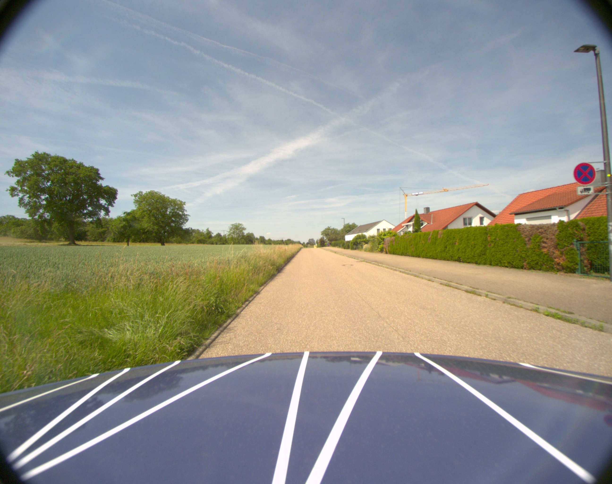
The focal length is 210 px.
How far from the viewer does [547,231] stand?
7.25 metres

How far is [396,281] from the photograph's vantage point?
8658mm

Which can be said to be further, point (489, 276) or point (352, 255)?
point (352, 255)

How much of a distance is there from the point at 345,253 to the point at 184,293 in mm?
25597

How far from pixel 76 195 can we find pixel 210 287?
67.5 meters

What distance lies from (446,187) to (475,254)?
62643 mm

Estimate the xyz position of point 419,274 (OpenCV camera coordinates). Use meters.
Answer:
(4.96, 1.31, 9.47)

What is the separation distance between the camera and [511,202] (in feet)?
76.7

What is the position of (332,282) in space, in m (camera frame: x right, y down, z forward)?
(1.07, 1.59, 8.97)

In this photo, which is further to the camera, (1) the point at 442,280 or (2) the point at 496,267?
(2) the point at 496,267

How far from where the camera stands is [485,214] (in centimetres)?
2973

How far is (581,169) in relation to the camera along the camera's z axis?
18.3 feet

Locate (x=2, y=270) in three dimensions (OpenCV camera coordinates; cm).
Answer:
(-835, 71, 588)

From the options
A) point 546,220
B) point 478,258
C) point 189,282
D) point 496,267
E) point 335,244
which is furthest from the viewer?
point 335,244

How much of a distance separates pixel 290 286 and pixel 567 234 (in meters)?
9.11

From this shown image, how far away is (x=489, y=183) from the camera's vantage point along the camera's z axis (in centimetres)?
5878

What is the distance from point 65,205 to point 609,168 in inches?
2837

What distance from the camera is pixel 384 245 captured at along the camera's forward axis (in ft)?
72.4

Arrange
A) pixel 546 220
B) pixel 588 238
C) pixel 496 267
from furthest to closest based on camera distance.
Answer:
pixel 546 220, pixel 496 267, pixel 588 238

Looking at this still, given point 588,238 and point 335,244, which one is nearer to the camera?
point 588,238

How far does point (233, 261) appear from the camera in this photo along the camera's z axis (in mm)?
8913

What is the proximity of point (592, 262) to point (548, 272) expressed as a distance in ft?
4.20

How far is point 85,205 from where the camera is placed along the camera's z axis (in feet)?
164
